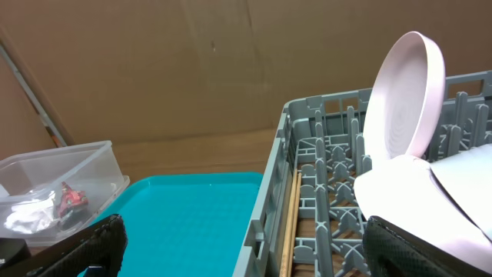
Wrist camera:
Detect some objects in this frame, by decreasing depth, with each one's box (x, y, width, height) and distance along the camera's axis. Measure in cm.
gray plastic dish rack: [234, 71, 258, 206]; 45.7 cm
turquoise tray: [96, 173, 166, 104]; 38.3 cm
clear plastic container: [0, 141, 129, 105]; 38.1 cm
light pink plate: [364, 32, 81, 137]; 30.9 cm
wooden chopsticks: [280, 169, 21, 108]; 25.9 cm

